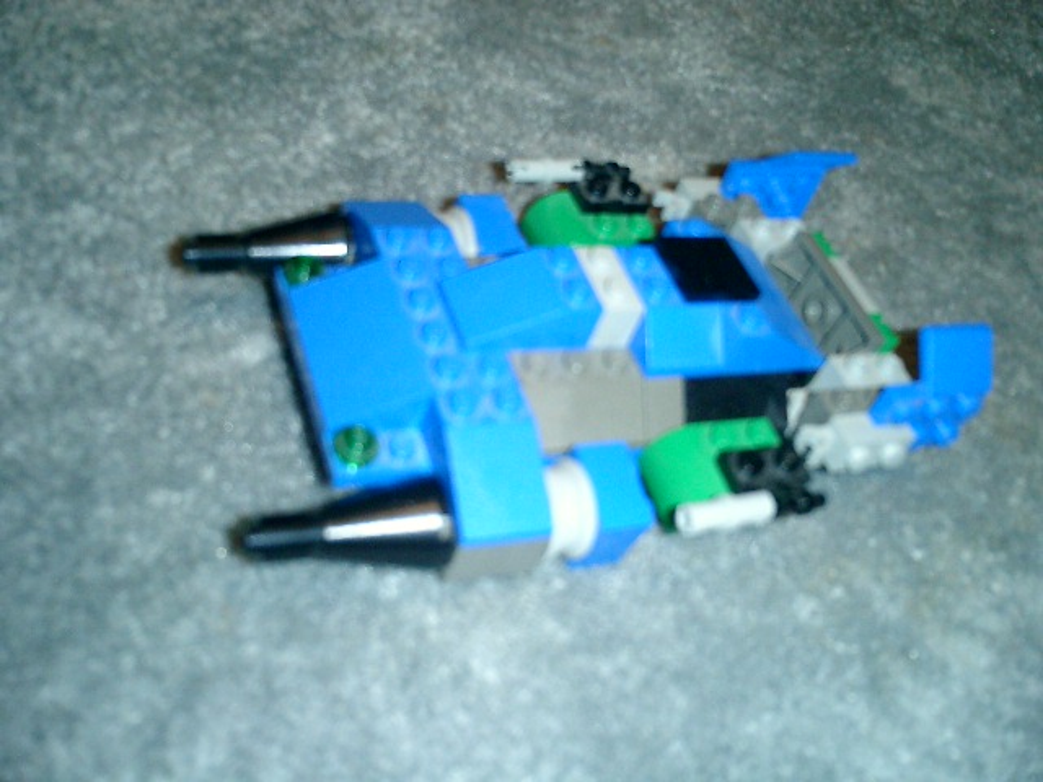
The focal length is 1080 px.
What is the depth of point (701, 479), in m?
0.19
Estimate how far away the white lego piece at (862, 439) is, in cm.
20.3
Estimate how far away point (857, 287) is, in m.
0.22
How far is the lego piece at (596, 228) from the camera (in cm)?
23.3
